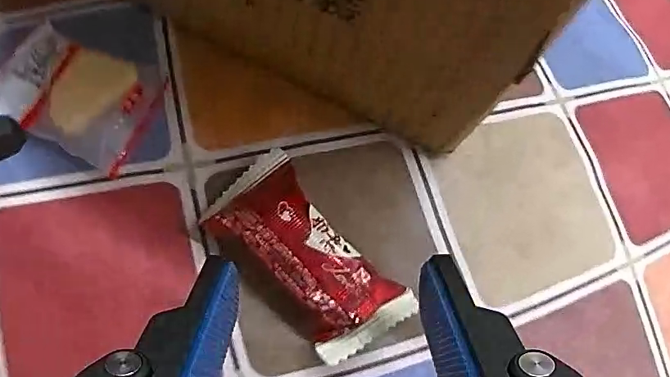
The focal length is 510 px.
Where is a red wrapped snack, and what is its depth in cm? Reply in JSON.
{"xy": [312, 264], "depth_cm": 13.5}
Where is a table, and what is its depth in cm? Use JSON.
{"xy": [74, 295], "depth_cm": 13.3}
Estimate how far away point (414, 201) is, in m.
0.168
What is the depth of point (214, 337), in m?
0.095
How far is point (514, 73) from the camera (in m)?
0.124
